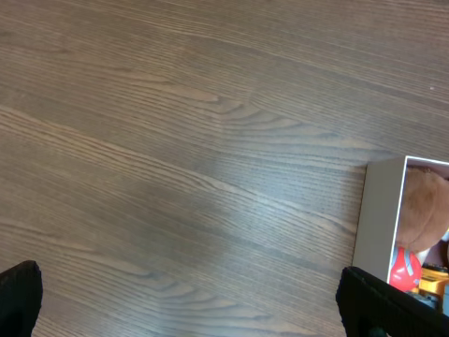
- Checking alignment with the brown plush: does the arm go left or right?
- Right
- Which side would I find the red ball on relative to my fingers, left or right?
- Right
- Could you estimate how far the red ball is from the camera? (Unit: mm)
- Approximately 365mm
